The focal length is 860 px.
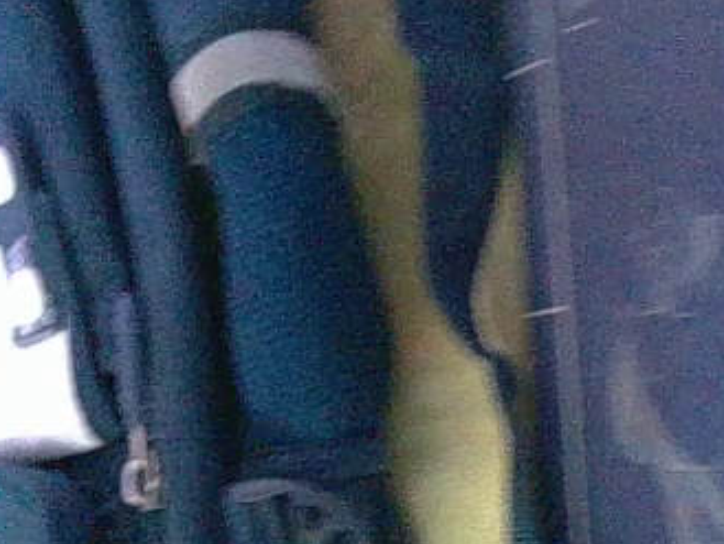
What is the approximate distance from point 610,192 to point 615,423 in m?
0.042

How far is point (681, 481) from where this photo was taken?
0.135 m

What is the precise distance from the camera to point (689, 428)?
135mm

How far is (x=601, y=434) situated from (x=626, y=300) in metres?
0.024

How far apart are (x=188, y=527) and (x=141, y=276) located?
0.187ft

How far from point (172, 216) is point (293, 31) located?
4.7cm

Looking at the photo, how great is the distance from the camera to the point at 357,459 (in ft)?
0.564

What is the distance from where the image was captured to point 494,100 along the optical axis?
17.8cm

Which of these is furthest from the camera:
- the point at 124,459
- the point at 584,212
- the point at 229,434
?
the point at 124,459

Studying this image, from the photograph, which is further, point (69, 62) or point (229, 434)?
point (69, 62)

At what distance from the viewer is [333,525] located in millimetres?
155

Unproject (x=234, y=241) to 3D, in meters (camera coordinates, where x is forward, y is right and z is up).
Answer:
(0.174, -0.025, 0.006)

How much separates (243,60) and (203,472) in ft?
0.271

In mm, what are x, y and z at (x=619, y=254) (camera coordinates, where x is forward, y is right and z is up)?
(150, 46, 3)

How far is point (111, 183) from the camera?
0.692 feet

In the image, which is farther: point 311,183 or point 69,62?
point 69,62

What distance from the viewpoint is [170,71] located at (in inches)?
7.18

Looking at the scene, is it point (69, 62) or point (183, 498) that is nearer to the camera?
point (183, 498)

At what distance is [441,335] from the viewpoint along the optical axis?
18.6 cm

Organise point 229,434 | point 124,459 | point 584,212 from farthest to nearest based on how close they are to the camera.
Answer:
point 124,459, point 229,434, point 584,212

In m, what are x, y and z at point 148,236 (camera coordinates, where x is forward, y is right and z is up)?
(0.194, -0.046, 0.007)

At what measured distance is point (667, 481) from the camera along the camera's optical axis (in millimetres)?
137

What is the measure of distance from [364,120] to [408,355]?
0.060 metres
